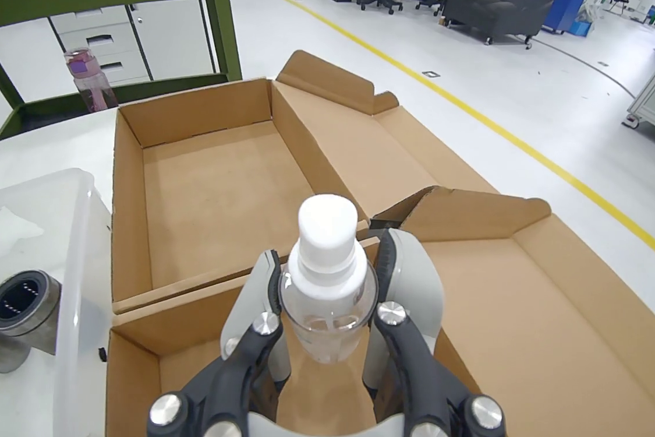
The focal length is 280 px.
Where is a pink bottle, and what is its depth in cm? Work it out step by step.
Pixel: (93, 84)
Edge pixels: (76, 86), (103, 73)
Apparent span = sqrt((103 - 76)**2 + (86 - 73)**2) = 30 px
True span ~ 7.0 cm
Depth = focal length * true span / apparent span = 280 * 7.0 / 30 = 65.3 cm
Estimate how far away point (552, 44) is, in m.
3.279
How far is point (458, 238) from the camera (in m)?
0.288
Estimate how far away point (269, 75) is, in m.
2.001
